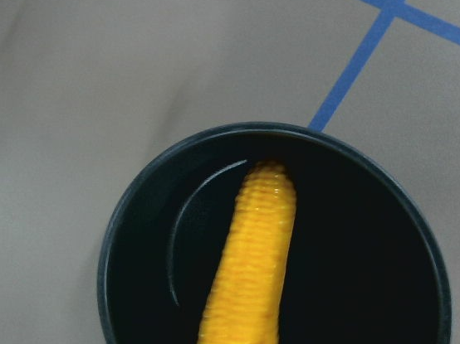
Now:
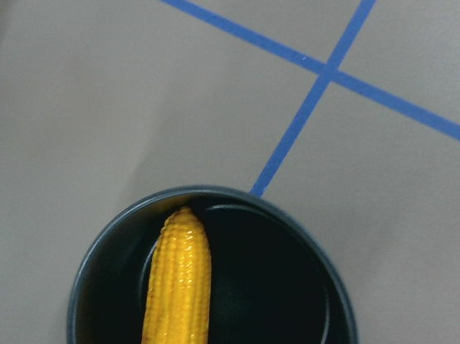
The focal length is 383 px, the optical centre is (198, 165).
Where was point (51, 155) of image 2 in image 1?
[70, 103]
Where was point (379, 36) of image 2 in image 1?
out of view
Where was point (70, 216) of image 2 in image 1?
[92, 171]
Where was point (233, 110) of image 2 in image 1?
[280, 51]
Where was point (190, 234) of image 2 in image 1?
moved
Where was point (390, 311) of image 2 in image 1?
[458, 277]
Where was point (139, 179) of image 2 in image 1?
[169, 129]
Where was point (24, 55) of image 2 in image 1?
out of view
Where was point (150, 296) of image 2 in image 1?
moved
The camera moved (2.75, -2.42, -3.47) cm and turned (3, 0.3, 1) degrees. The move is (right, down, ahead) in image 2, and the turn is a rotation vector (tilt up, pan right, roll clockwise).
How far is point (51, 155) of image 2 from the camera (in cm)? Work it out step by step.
Same point in image 1: (70, 103)
Lens distortion: small
With the camera's turn undone = (70, 103) rotated by (-3, -0.3, -1) degrees = (68, 126)
Shift in y = 126 − 155 = -29 px
Pixels from centre = 126 − 165 = -39 px
Depth = (focal length × move down − pixels from centre × move ahead) ÷ shift = (383 × (-2.42) − (-39) × (-3.47)) ÷ (-29) = (-926.86 − 135.33) ÷ (-29) = -1062.19 ÷ (-29) = 36.6 cm
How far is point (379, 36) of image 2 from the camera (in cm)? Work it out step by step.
Same point in image 1: out of view, so can't triangulate
Depth ≈ 29.6 cm
